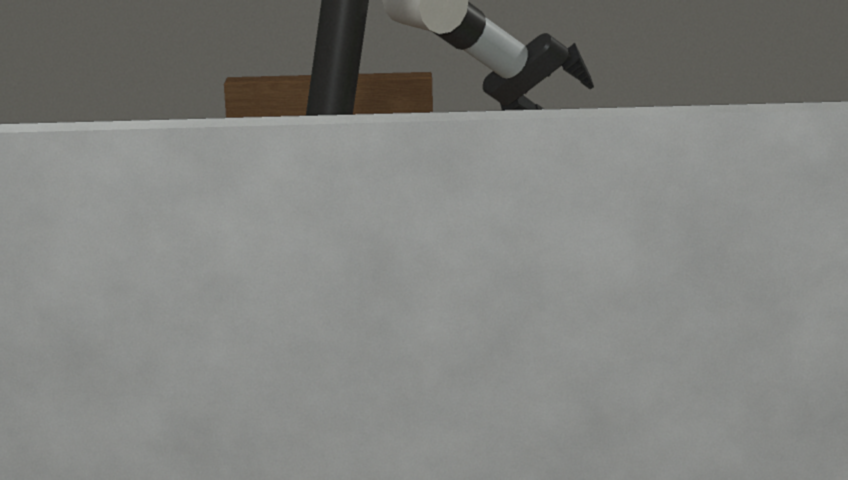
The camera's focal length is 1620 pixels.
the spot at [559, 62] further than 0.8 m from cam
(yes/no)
yes

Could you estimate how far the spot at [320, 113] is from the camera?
1.64 m

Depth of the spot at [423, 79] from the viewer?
4.03 m

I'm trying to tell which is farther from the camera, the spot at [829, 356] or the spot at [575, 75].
the spot at [575, 75]

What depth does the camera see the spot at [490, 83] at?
1.80 m

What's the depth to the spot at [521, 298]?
1.00 m

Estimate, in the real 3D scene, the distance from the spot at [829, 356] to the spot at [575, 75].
0.83 m

